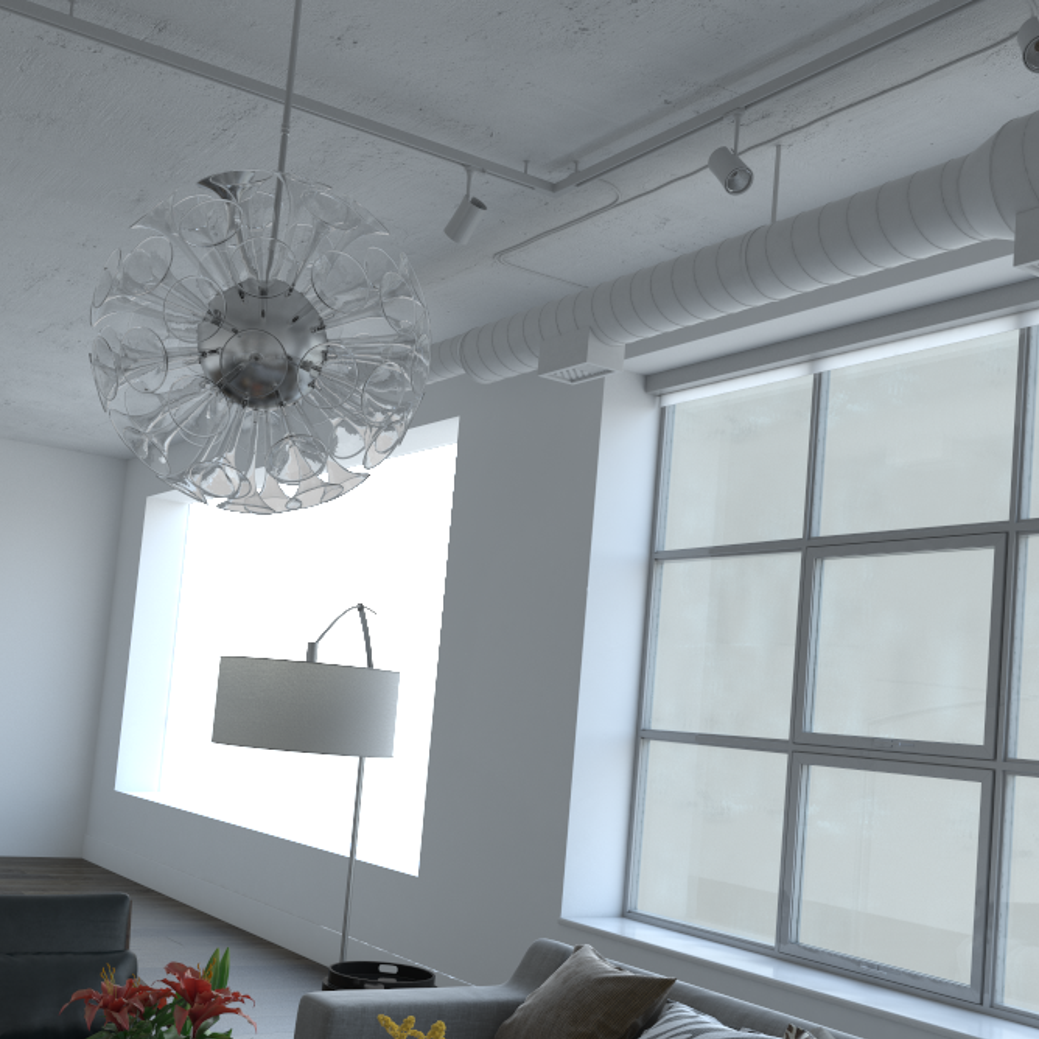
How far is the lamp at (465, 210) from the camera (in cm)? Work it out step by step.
Endpoints: (472, 169), (448, 238)
Real span ≈ 23.6 cm
Span in pixels = √((472 - 448)² + (238 - 169)²) = 73 px
Focal length ≈ 1380 px
Distance from the camera = focal length × real span / span in pixels = 1380 × 23.6 / 73 = 446.1 cm
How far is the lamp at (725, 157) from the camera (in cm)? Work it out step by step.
Endpoints: (735, 112), (751, 185)
Real span ≈ 21.1 cm
Span in pixels = √((751 - 735)² + (185 - 112)²) = 75 px
Distance from the camera = focal length × real span / span in pixels = 1380 × 21.1 / 75 = 388.2 cm
